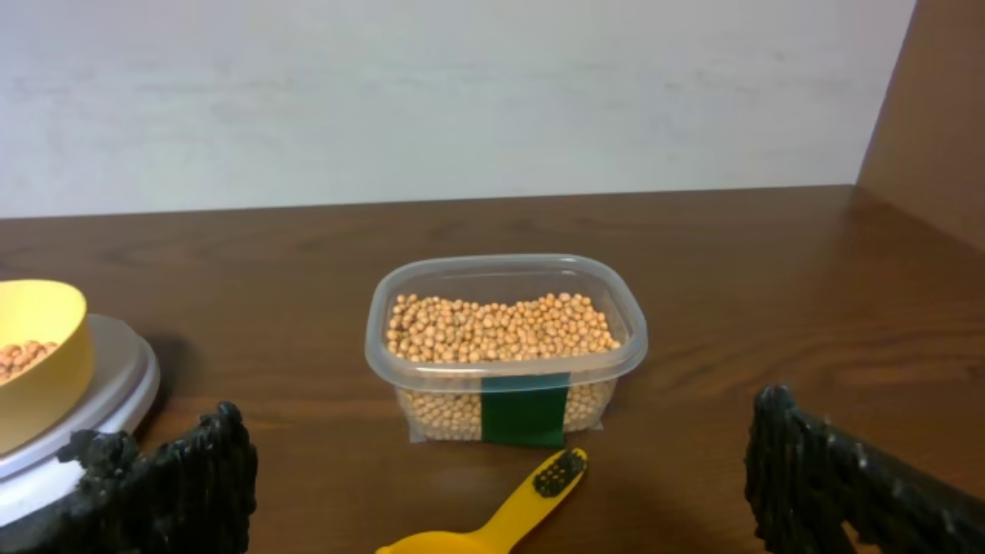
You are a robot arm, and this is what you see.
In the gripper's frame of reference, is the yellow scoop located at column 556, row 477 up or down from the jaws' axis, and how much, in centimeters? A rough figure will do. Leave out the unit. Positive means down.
14

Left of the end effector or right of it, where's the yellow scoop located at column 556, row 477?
right

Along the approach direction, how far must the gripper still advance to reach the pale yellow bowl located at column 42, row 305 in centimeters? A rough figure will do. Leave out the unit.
20

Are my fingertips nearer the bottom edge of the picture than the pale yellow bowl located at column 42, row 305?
yes

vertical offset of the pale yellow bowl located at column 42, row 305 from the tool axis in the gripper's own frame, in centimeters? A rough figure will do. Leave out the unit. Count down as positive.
7

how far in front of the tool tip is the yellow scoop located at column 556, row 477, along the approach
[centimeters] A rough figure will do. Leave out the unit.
13

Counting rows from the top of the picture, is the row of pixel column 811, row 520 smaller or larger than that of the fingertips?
larger

